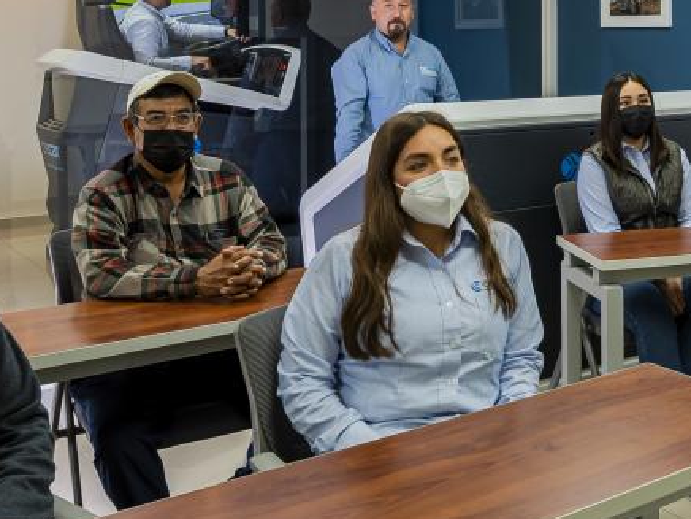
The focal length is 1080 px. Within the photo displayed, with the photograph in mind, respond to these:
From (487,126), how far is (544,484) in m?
2.80

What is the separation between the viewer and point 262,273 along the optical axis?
2999 mm

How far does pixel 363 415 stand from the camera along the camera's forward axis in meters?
2.25

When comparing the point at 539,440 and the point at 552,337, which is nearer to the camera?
the point at 539,440

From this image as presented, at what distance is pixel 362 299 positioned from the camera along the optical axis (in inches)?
87.2

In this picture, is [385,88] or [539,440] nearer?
[539,440]

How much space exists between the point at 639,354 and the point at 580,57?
101 inches

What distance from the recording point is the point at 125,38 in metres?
4.88

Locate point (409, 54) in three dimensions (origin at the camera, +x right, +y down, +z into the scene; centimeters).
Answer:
(34, -106, 555)

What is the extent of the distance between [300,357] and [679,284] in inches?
81.9

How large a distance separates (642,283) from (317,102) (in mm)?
2170

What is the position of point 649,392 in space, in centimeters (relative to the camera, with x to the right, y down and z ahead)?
(58, 25, 200)

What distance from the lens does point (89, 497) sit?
12.8ft

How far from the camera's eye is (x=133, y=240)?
305 centimetres

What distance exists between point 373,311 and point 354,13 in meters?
3.60

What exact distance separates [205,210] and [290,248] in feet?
7.34

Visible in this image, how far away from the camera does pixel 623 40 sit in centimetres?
575

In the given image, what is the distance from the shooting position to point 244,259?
2.94 meters

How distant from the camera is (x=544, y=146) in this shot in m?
4.42

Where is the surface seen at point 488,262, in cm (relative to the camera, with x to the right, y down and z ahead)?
(31, 1, 232)
